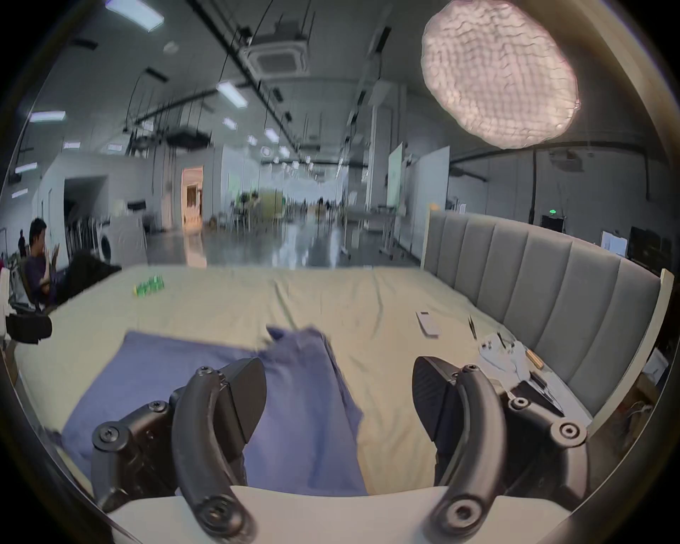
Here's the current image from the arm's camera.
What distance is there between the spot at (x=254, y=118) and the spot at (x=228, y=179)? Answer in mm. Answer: 2502
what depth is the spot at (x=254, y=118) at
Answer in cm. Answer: 547.4
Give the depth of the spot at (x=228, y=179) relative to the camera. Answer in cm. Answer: 604.9
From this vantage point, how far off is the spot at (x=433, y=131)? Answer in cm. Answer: 587.1
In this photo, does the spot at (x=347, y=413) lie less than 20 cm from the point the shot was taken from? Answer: no
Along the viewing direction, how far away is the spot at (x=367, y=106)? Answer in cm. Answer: 522.7
